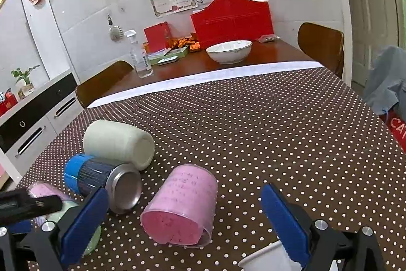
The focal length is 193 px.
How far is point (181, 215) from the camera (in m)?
0.142
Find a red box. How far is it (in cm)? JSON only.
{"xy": [230, 17], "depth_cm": 81.5}
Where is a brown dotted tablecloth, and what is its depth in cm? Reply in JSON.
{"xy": [277, 133], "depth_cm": 27.0}
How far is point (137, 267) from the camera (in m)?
0.161
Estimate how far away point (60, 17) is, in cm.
111.0
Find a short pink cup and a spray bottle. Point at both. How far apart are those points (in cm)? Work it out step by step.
Short pink cup: pixel (180, 207), depth ~ 14.8 cm
Spray bottle: pixel (140, 58), depth ~ 75.4 cm
Gap across the image ~ 41.6 cm
Depth gap = 75.4 - 14.8 = 60.6 cm
Distance = sqrt(gap across the image**2 + depth gap**2) = sqrt(41.6**2 + 60.6**2) = 73.5 cm
